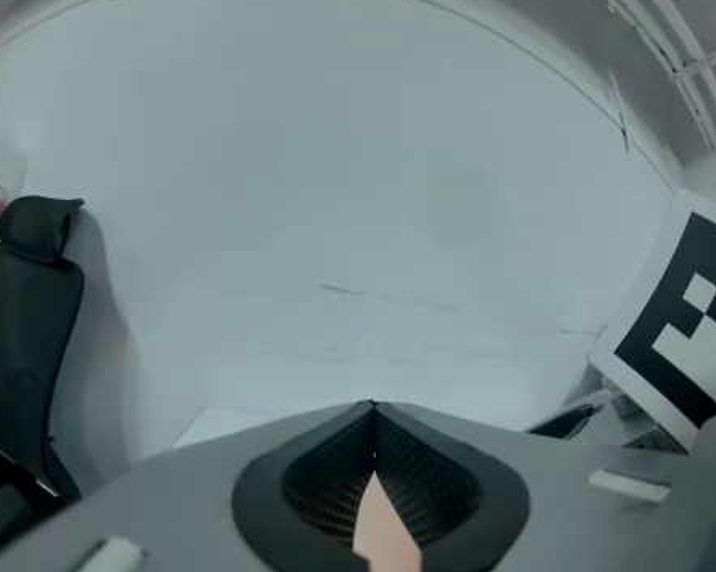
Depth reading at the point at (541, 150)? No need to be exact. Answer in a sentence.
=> By my estimate, the point at (541, 150) is 61 cm from the camera.
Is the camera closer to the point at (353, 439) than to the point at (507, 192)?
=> yes
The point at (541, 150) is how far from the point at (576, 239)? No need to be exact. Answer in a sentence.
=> The point at (576, 239) and the point at (541, 150) are 32 cm apart.
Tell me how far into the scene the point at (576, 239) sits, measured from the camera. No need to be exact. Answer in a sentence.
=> The estimated depth of the point at (576, 239) from the camera is 63 cm.
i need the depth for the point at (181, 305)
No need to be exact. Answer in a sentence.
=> From where the picture was taken, the point at (181, 305) is about 47 cm away.
